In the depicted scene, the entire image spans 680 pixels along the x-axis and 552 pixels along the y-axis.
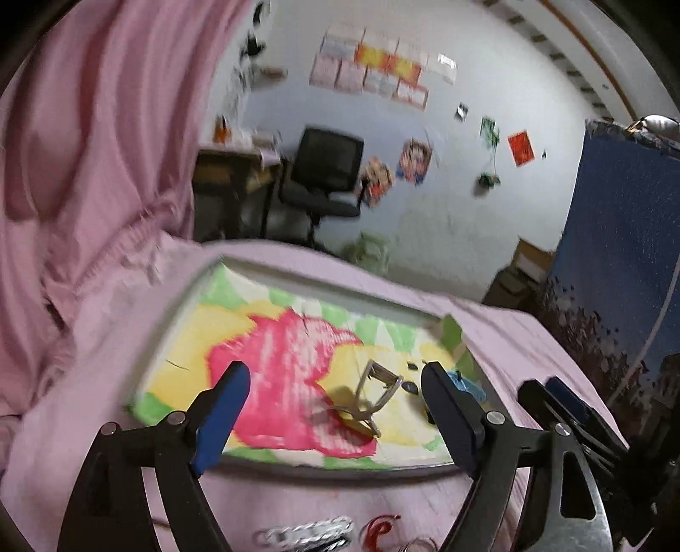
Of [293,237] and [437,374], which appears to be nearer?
[437,374]

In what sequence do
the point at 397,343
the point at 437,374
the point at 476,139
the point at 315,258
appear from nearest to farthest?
the point at 437,374
the point at 397,343
the point at 315,258
the point at 476,139

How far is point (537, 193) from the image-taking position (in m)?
2.04

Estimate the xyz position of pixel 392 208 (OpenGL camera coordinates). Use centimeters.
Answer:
(48.0, 72.6, -205.9)

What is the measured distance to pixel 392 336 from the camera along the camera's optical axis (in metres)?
0.35

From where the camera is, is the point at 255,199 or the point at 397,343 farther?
the point at 255,199

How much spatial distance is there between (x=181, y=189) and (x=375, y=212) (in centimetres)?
163.2

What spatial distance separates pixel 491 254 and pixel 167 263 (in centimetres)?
274.6

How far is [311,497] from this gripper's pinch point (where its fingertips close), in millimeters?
99

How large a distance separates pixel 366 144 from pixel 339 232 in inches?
29.85

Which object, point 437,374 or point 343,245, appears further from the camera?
point 343,245

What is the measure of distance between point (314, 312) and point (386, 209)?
6.312 ft

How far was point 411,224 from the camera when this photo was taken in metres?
2.14

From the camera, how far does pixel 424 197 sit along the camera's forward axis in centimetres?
203.3

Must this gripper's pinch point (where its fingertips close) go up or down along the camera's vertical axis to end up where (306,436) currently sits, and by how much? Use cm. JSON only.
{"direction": "down", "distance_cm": 7.0}

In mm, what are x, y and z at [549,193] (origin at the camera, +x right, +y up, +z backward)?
(2423, 1156, -2044)

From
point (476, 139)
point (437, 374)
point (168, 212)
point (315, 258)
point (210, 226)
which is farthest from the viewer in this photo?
point (476, 139)

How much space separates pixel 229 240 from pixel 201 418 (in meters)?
0.93

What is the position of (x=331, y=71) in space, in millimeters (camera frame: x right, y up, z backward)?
(-26, 1711, -1446)

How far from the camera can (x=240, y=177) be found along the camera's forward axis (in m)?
0.80

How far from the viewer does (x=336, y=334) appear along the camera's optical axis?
31.1 centimetres

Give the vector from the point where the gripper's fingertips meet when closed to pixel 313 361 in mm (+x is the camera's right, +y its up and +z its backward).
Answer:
(-21, -31, -126)

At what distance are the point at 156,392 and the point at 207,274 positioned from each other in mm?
164

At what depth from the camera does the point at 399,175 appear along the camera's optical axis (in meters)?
1.92

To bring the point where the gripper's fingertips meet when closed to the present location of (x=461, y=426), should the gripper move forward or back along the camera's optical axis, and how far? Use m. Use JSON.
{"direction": "back", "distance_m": 0.058}

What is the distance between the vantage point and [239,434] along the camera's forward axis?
0.499 ft

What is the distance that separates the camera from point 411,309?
385mm
